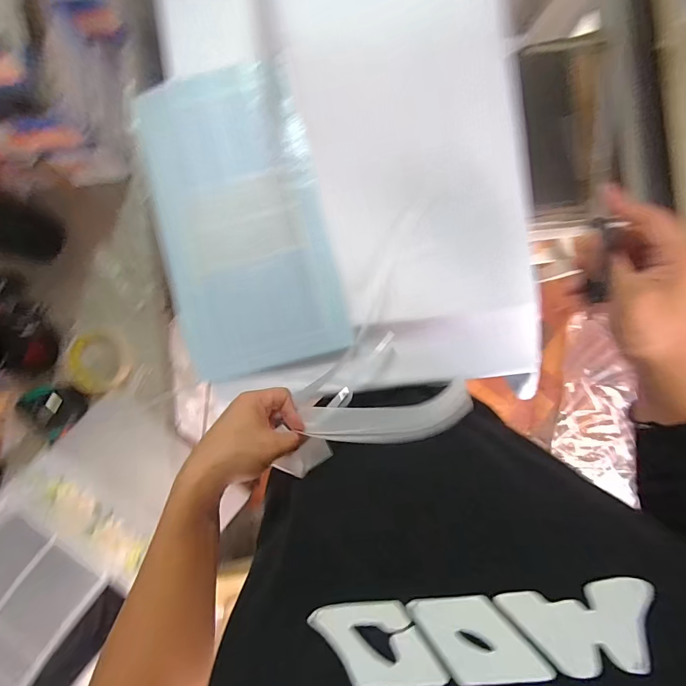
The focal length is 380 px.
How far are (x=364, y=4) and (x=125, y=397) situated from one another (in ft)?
2.101

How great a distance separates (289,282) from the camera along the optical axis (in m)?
0.460

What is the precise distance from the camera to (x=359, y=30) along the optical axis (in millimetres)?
476

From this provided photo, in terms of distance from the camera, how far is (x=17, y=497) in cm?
53.4

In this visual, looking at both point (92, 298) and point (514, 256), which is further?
point (92, 298)

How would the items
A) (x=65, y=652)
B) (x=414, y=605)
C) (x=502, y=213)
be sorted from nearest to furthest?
(x=414, y=605), (x=502, y=213), (x=65, y=652)

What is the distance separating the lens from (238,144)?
467mm

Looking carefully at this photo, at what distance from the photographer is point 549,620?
0.572ft

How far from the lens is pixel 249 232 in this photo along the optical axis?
460 millimetres

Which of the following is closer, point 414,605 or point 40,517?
point 414,605

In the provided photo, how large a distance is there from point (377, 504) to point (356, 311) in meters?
0.331

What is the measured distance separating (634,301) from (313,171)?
1.196 feet

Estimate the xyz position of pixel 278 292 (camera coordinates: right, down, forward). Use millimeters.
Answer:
(-77, -61, 460)

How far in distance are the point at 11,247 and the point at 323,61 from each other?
52.6 centimetres

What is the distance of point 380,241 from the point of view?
461 millimetres

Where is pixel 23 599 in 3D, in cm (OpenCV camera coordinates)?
(-44.7, 35.9, 53.3)

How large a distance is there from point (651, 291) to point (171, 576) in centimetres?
44.5

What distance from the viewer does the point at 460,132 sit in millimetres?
469

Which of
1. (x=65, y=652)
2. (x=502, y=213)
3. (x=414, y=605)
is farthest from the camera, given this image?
(x=65, y=652)

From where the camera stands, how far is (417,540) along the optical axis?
0.586 meters

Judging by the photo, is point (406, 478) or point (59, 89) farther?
point (406, 478)

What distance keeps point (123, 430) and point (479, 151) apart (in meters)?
0.646

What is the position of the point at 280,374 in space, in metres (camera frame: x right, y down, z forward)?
(-0.075, 0.038, 0.456)
